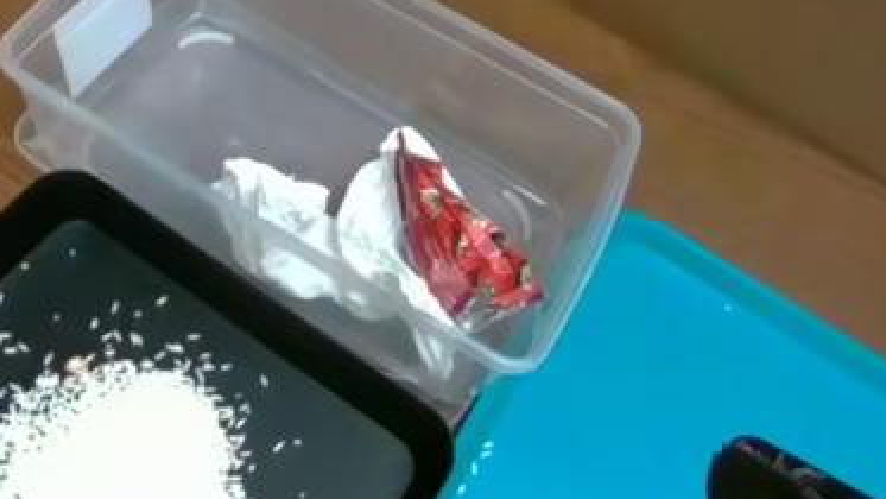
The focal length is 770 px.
Horizontal alignment with the red snack wrapper requires moving which way, left or right?
Answer: Right.
Determine if the end effector, advanced 0.15 m along its pointing direction, would still be short of the red snack wrapper. Yes or no?
Answer: Yes.
